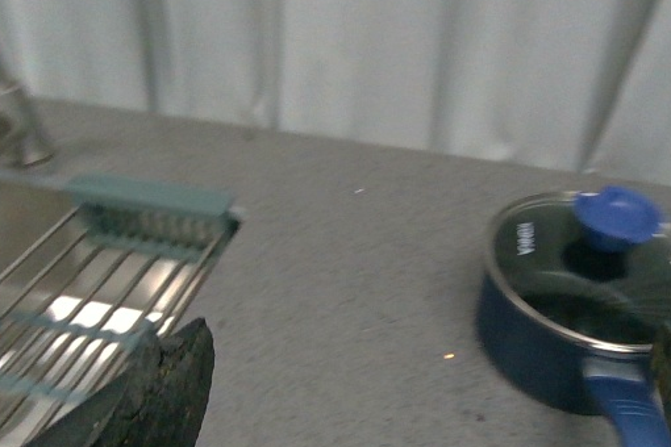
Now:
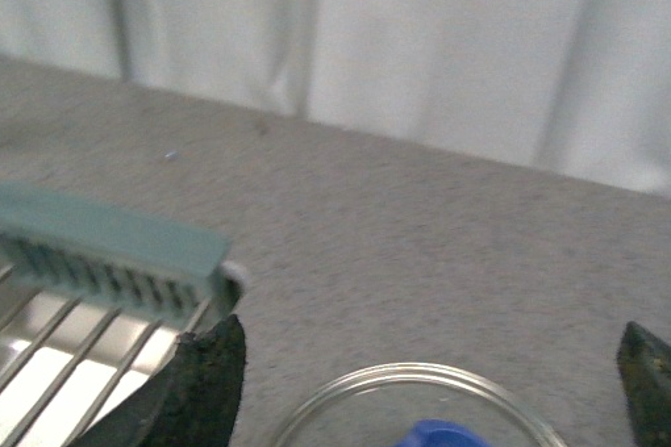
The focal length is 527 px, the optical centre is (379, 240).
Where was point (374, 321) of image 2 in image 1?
[321, 231]
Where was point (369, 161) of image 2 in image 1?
[319, 151]
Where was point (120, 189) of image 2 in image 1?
[159, 174]
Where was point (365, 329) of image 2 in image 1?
[315, 235]
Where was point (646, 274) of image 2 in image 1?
[490, 202]
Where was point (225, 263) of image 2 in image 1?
[231, 209]
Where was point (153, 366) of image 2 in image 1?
[187, 273]
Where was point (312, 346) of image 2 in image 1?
[284, 244]
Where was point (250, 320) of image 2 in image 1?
[247, 234]
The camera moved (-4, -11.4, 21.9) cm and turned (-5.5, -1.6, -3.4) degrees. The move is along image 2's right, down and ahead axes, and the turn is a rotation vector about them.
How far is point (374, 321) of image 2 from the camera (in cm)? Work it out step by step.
Same point in image 1: (321, 231)
Lens distortion: small
Corrected for the turn = (321, 231) rotated by (5.5, 1.6, 3.4) degrees = (338, 177)
Shift in y = 177 − 321 = -144 px
Pixels from centre = 177 − 240 = -63 px
Depth = (focal length × move down − pixels from centre × move ahead) / shift = (527 × (-11.4) − (-63) × 21.9) / (-144) = (-6007.8 − (-1379.7)) / (-144) = -4628.1 / (-144) = 32.1 cm
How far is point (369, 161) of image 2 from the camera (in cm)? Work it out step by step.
Same point in image 1: (319, 151)
Lens distortion: small
Corrected for the turn = (319, 151) rotated by (5.5, 1.6, 3.4) degrees = (340, 95)
Shift in y = 95 − 161 = -66 px
Pixels from centre = 95 − 240 = -145 px
Depth = (focal length × move down − pixels from centre × move ahead) / shift = (527 × (-11.4) − (-145) × 21.9) / (-66) = (-6007.8 − (-3175.5)) / (-66) = -2832.3 / (-66) = 42.9 cm
